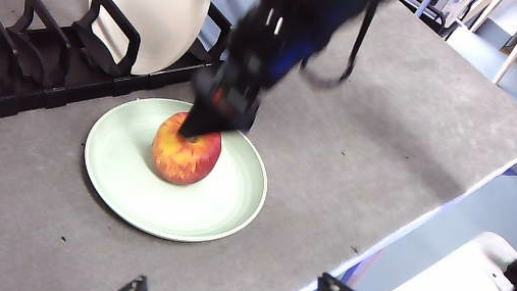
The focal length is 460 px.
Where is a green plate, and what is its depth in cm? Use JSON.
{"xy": [211, 208], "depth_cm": 49.9}
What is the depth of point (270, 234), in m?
0.514
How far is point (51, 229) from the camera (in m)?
0.430
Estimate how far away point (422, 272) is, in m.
0.569
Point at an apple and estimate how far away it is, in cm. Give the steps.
Pixel: (184, 160)
Edge pixels: (156, 134), (211, 168)
Apparent size = sqrt((211 - 156)**2 + (168 - 134)**2) = 65 px
Physical size ~ 6.6 cm
Distance from the camera = focal length * physical size / apparent size = 460 * 6.6 / 65 = 46.7 cm
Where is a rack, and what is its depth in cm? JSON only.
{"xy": [14, 68], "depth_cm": 46.6}
